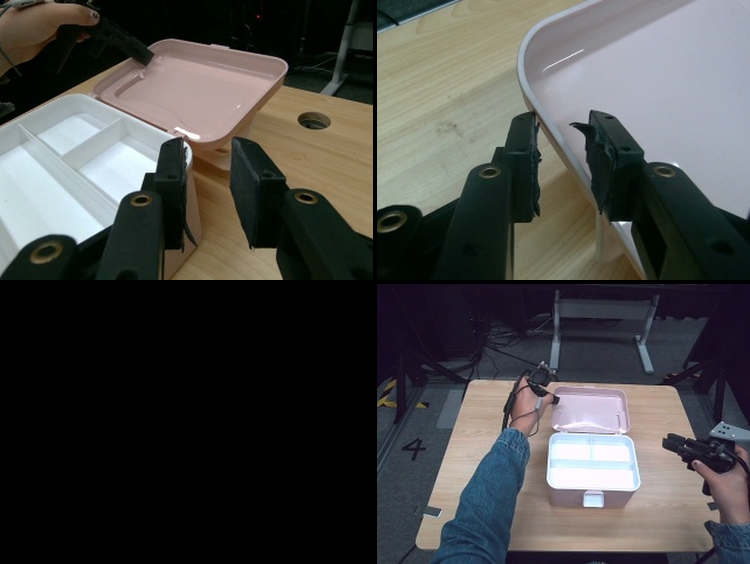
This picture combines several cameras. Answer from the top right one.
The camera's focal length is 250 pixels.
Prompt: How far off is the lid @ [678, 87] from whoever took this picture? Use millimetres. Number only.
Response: 199

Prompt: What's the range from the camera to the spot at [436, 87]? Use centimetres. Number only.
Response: 23.2

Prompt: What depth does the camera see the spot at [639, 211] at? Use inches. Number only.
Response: 3.3

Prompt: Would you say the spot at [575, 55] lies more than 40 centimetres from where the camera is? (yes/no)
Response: No

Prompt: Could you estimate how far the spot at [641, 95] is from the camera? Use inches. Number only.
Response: 7.5

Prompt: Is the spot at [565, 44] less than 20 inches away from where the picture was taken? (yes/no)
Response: Yes

